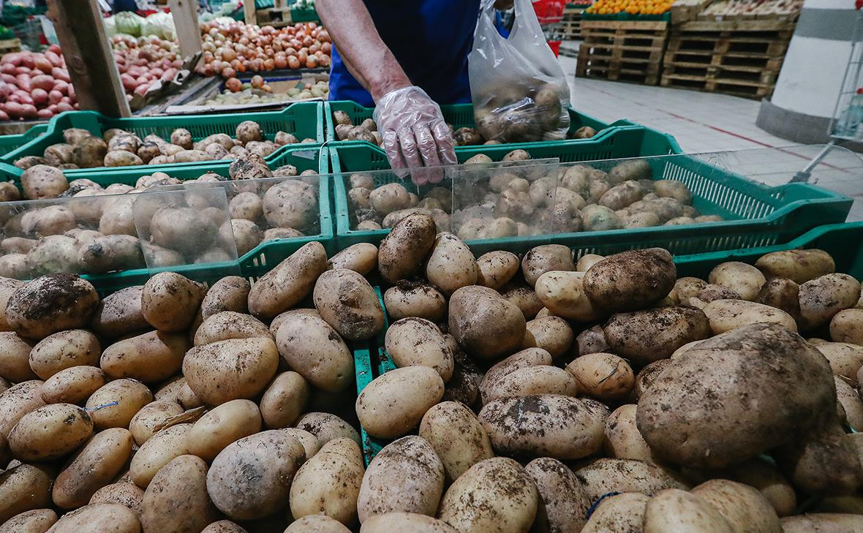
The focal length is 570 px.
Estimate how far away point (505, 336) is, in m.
0.425
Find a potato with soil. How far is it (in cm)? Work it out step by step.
Pixel: (738, 390)
Endpoints: (641, 432), (826, 363)
Span in the image = sqrt((826 - 641)^2 + (432 - 363)^2) = 197 px
Physical span: about 11.5 cm
Distance from the camera = focal length * physical span / span in the image = 570 * 11.5 / 197 = 33.3 cm
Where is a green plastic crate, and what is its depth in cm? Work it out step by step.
Pixel: (562, 152)
Endpoints: (334, 186), (848, 208)
Span in the image = sqrt((848 - 334)^2 + (208 - 186)^2) = 514 px
Physical span: about 66.0 cm
Distance from the camera = focal length * physical span / span in the image = 570 * 66.0 / 514 = 73.2 cm
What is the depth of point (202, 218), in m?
0.507
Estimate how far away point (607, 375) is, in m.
0.403
